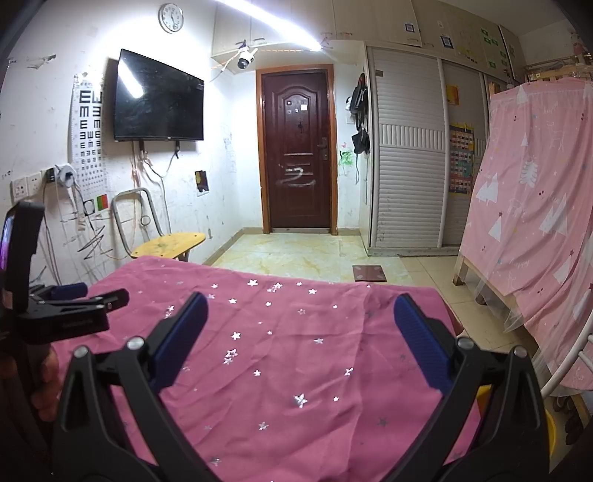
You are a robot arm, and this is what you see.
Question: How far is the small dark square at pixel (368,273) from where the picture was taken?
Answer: 71.0 in.

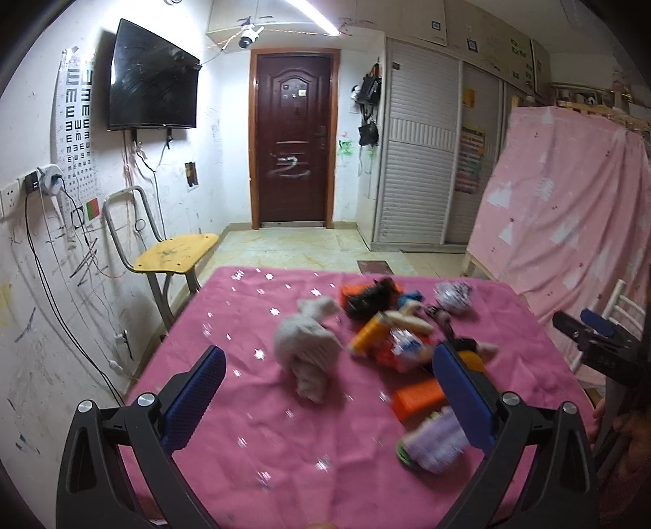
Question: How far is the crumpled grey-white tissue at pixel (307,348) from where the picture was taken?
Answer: 8.7 in.

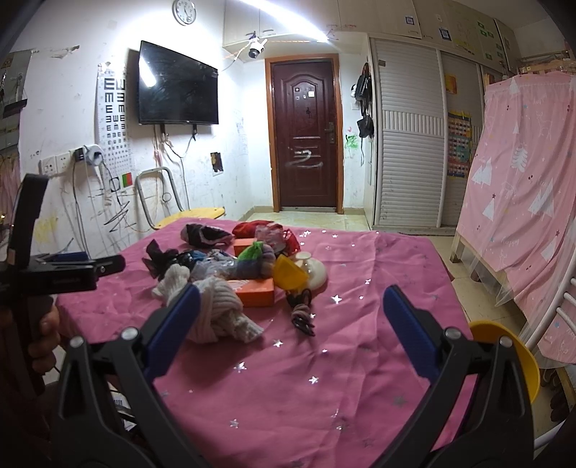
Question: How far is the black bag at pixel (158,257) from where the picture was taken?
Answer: 10.0 in.

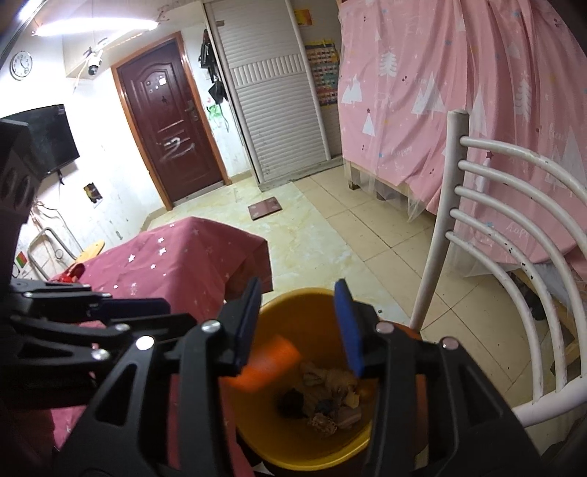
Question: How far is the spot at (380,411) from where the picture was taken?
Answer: 1.7 in.

